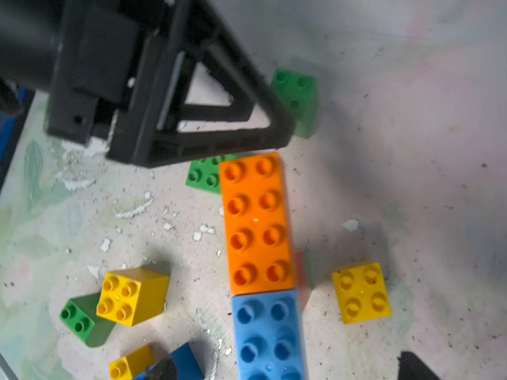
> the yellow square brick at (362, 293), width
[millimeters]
about 32 millimeters
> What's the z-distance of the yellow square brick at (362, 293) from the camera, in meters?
about 0.185 meters
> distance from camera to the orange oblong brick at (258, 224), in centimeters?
about 13.9 centimeters
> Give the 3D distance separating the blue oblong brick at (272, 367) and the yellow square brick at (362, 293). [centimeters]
about 8.0 centimeters
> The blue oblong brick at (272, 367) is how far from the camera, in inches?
about 5.1 inches
